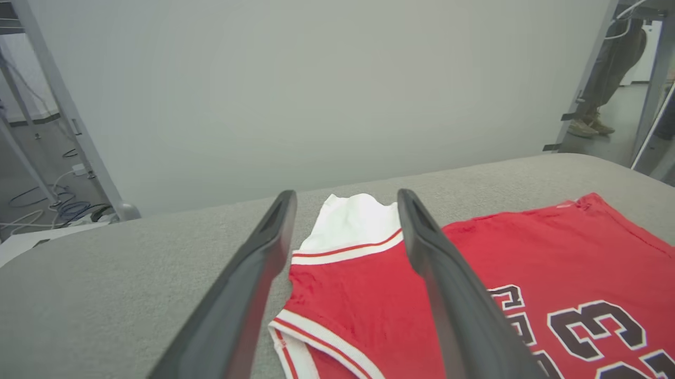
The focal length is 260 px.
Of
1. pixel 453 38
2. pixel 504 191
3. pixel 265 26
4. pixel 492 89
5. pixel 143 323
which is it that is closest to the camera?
pixel 143 323

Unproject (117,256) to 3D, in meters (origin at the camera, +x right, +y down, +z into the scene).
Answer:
(-0.266, 0.093, 0.304)

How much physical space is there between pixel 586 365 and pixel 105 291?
0.439 meters

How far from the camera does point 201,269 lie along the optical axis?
27.7 cm

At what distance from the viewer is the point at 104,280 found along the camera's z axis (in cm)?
27.1

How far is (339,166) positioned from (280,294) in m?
0.445

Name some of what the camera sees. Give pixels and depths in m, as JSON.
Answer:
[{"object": "slanted metal post", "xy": [79, 142], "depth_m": 0.525}]

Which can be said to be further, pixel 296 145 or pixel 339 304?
pixel 296 145

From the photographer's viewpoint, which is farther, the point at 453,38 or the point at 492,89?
the point at 492,89

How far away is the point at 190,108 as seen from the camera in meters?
0.529

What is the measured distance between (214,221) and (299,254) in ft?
0.517

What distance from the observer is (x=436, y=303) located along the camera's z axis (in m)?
0.070

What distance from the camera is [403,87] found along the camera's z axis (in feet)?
1.913

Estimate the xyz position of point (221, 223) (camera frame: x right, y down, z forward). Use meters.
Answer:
(-0.157, 0.060, 0.351)

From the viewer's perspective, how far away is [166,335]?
215mm

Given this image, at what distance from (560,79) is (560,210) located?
51.4 cm

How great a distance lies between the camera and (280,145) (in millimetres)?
606

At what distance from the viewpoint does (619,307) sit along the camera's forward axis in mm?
219
